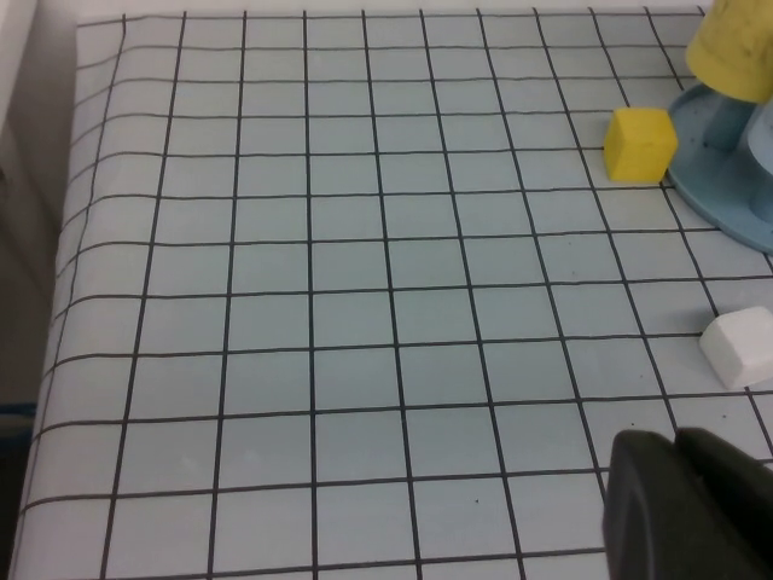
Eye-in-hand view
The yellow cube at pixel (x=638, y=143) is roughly 5.4 cm across.
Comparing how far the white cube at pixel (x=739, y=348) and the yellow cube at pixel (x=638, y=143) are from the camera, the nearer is the white cube.
